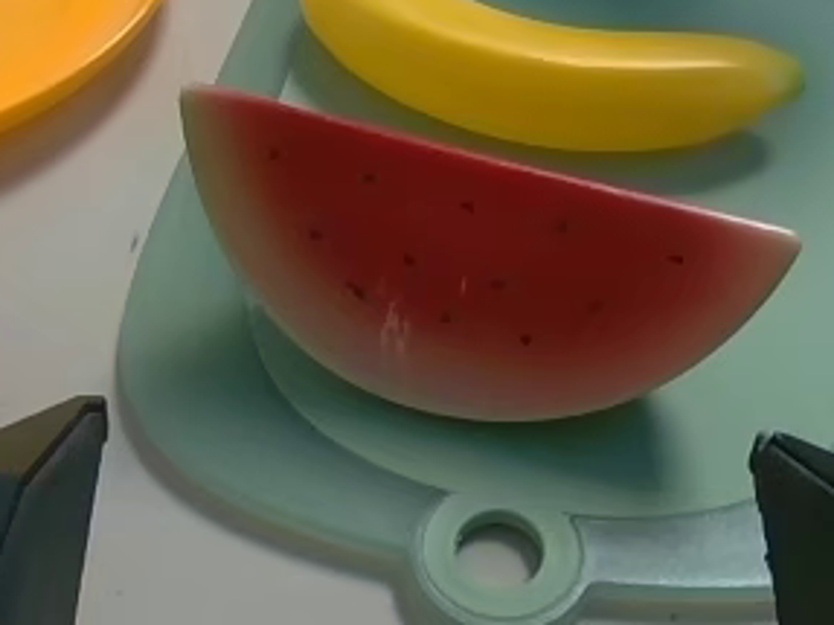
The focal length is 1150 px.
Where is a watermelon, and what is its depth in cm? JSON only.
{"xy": [466, 283], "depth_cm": 22.3}
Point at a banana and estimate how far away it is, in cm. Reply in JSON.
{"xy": [486, 71], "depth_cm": 28.3}
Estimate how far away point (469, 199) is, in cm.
21.5
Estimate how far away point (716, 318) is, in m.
0.211
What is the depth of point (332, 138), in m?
0.218
